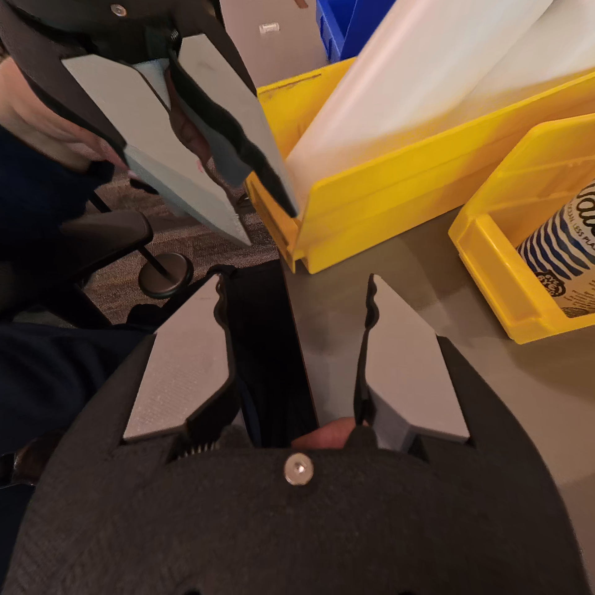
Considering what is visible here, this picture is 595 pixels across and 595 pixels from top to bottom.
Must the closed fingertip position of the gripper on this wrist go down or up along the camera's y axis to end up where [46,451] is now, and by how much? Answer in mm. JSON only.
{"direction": "down", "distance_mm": 112}

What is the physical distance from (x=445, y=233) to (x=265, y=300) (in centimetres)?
27.1

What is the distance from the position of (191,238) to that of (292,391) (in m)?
1.13

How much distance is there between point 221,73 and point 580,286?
23.5 centimetres

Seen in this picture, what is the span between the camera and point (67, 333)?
0.24 m

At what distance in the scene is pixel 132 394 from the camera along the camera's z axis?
2.66 inches

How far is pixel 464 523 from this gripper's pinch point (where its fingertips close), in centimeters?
12.5

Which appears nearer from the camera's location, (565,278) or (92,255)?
(565,278)

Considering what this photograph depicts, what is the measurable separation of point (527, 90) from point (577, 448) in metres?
0.24

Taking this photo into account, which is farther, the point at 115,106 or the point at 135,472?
the point at 115,106

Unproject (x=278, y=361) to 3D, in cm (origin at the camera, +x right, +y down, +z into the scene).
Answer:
(-2.9, 9.4, 36.9)

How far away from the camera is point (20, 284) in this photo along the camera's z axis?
30.7 cm

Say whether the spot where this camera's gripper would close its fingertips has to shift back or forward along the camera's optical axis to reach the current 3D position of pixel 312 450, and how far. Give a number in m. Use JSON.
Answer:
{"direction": "back", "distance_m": 0.100}

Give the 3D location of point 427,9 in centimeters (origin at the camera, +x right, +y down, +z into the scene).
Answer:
(6.4, -14.2, 12.3)

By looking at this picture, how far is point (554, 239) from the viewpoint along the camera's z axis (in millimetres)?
152

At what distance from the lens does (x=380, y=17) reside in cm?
26.7

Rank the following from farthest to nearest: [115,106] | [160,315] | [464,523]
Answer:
[160,315]
[115,106]
[464,523]

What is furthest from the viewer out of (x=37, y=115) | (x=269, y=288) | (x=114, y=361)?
(x=269, y=288)

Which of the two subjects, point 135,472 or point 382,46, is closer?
point 135,472

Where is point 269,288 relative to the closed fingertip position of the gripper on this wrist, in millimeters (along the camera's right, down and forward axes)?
(-48, 0, 275)

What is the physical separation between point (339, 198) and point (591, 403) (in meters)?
0.21

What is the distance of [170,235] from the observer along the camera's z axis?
1.27 metres

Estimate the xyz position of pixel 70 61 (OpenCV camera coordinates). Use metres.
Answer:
(-0.092, -0.096, 0.101)

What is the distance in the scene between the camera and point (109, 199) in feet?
4.67

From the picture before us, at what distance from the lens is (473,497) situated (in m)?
0.05

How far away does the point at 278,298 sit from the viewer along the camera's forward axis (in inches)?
16.45

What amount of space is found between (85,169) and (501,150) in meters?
0.33
